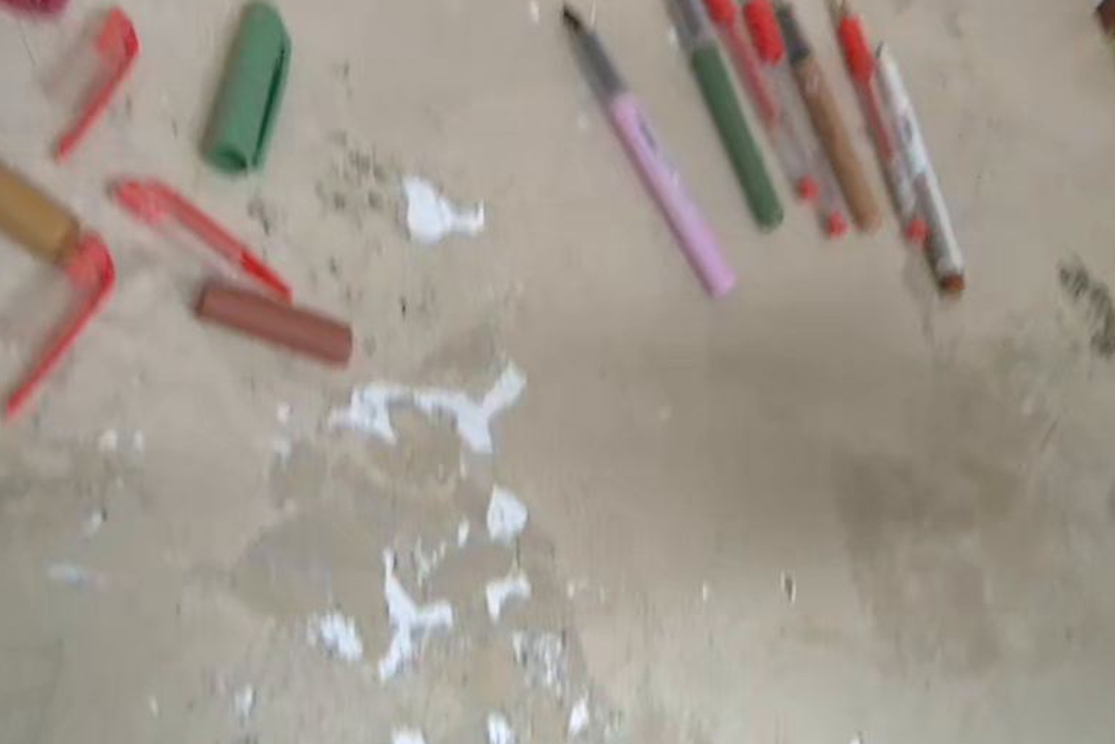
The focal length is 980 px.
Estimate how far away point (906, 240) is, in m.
0.450
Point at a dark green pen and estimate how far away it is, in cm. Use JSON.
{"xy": [696, 38], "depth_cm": 41.4}
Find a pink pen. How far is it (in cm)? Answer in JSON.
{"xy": [657, 170], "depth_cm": 36.8}
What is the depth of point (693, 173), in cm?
39.0
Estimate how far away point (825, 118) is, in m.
0.439
